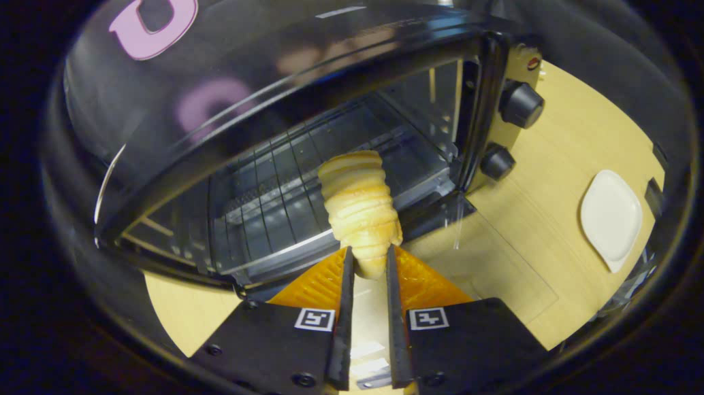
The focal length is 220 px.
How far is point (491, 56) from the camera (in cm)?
9.2
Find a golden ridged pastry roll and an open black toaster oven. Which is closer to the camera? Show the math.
Golden ridged pastry roll: at (360, 206), depth: about 14.6 cm
Open black toaster oven: at (314, 137), depth: about 29.1 cm
Compare the depths: 14.6 < 29.1
Closer to the camera: golden ridged pastry roll
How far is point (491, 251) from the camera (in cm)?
19.3
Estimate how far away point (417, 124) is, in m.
0.225
